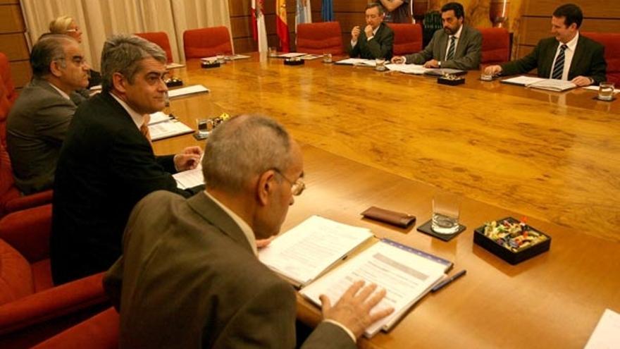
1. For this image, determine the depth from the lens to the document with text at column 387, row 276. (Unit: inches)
55.2 inches
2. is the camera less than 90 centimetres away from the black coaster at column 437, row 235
No
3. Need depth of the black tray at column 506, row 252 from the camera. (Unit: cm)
144.8 centimetres
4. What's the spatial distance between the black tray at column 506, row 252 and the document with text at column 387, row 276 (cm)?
27.3 centimetres
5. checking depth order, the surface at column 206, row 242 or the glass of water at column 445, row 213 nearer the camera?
The surface at column 206, row 242
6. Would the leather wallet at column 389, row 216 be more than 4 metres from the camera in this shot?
No
